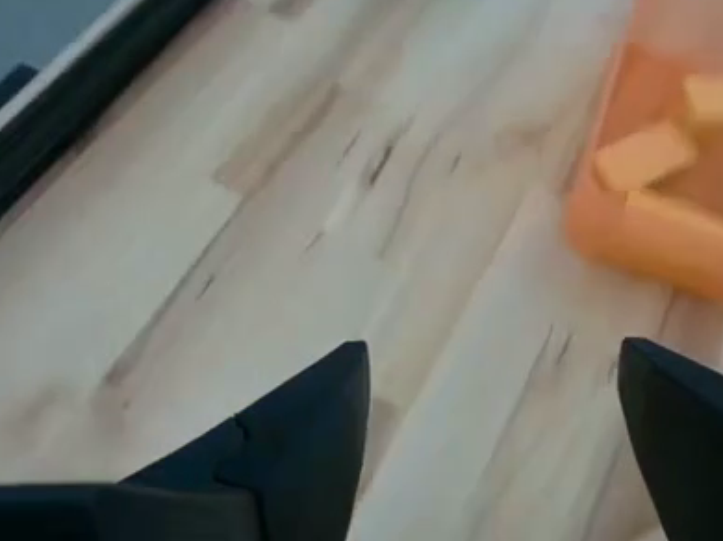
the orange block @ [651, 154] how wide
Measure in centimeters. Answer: I'd put it at 3.1 centimeters.
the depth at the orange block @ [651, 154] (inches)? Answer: It's roughly 13.6 inches from the lens.
